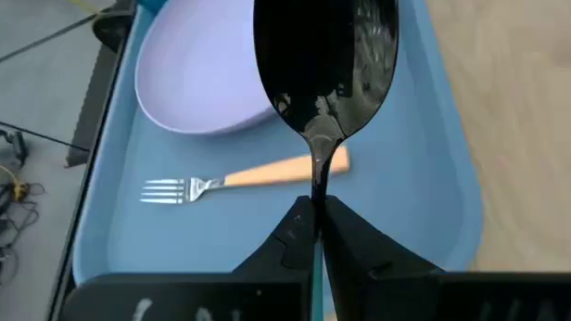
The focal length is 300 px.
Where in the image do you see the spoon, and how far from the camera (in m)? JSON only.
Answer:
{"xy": [325, 76], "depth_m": 0.093}

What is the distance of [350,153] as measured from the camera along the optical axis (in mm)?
241

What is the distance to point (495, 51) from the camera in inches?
8.90

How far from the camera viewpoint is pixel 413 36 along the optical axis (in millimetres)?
244

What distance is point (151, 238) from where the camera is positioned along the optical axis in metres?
0.292

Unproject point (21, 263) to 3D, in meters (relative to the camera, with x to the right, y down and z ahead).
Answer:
(-1.497, 0.587, 1.706)

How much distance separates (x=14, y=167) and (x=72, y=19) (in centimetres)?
140.6

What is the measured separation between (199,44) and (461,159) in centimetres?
31.0

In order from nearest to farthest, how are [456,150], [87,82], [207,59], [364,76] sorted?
[364,76] → [456,150] → [207,59] → [87,82]

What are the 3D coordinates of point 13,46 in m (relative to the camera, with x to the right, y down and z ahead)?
(-2.648, -1.105, 2.947)

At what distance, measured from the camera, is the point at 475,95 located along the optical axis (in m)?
0.220

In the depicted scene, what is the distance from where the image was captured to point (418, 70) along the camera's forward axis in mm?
237

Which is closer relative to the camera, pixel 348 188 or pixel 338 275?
pixel 338 275

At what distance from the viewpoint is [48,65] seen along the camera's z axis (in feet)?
8.248

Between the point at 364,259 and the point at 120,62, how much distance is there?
1.444 feet

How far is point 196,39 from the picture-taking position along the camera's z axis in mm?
366

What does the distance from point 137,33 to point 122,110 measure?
117 mm

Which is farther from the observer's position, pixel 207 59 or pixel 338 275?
pixel 207 59
